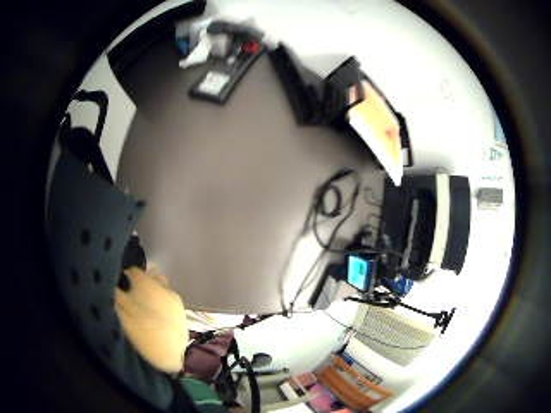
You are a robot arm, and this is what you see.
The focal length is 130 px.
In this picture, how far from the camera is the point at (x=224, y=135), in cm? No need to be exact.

around 23 centimetres

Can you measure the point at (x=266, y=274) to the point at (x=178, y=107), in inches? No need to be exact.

around 16 inches

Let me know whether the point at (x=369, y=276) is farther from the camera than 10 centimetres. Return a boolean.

true

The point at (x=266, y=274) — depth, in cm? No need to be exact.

around 26 centimetres

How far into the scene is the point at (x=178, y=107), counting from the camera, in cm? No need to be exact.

around 18 centimetres

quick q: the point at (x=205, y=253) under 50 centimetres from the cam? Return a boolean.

true

